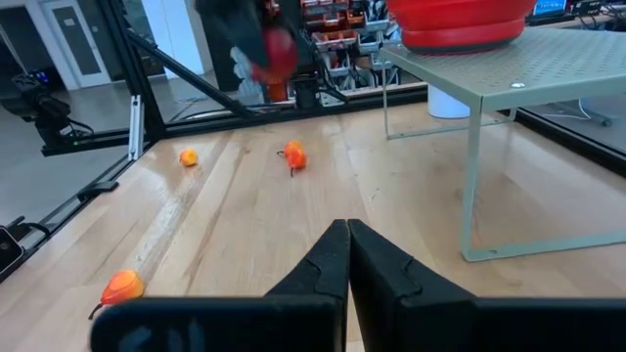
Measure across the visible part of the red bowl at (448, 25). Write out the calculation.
True size ≈ 13.7 cm
Edges: (400, 26), (523, 26)
Apparent size = 523 − 400 = 123 px
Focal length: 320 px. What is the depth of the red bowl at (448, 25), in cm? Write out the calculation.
Depth = focal length × true size ÷ apparent size = 320 × 13.7 ÷ 123 = 35.6 cm
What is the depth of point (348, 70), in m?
2.405
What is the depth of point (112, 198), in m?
0.511
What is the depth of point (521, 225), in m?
0.321
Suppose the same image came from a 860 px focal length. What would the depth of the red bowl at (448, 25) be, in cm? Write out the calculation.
Depth = focal length × true size ÷ apparent size = 860 × 13.7 ÷ 123 = 95.8 cm
